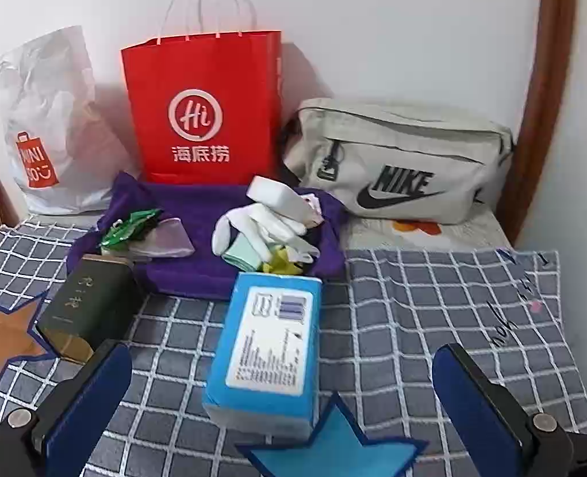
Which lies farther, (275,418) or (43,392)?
(43,392)

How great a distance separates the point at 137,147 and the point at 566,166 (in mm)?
792

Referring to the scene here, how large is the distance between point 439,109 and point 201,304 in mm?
489

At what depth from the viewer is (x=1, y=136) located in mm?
635

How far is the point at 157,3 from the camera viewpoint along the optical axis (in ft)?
1.59

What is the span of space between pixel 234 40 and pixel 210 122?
0.13 m

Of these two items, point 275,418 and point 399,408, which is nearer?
point 275,418

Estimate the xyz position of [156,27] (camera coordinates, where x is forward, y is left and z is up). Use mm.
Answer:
(513, 240, 376)

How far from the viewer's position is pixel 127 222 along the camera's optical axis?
49.1 cm

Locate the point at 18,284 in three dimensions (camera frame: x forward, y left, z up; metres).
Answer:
(0.416, 0.417, -0.069)

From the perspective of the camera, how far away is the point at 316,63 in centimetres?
55.5

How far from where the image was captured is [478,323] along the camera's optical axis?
1.272ft

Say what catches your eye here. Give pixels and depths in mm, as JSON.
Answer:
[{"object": "white block", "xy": [282, 196], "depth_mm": 423}, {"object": "pale green cloth", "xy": [244, 251], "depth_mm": 449}, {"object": "orange star", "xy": [0, 346], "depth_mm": 325}, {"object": "green packet", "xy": [129, 228], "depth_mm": 466}, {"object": "grey Nike pouch", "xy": [396, 161], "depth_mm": 504}, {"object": "dark green tin", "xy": [86, 305], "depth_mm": 320}]

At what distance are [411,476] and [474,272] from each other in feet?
1.02

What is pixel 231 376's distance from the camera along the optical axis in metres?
0.28

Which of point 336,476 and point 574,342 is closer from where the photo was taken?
point 336,476

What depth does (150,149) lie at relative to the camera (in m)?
0.54

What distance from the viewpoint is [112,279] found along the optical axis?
355 mm
